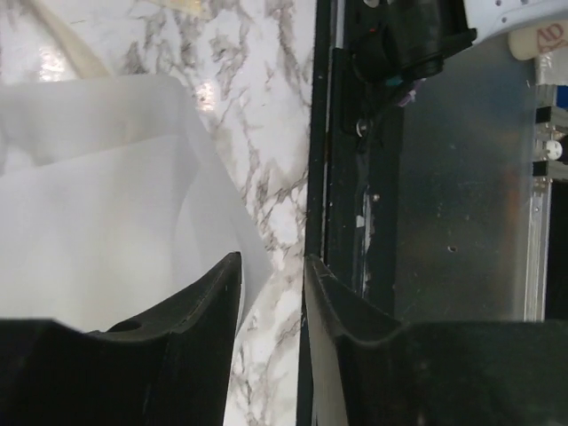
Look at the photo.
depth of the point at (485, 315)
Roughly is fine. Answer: 64 centimetres
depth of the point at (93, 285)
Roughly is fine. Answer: 32 centimetres
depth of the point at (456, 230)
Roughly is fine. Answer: 59 centimetres
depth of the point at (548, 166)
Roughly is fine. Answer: 69 centimetres
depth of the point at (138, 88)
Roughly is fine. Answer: 34 centimetres
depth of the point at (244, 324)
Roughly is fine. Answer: 40 centimetres
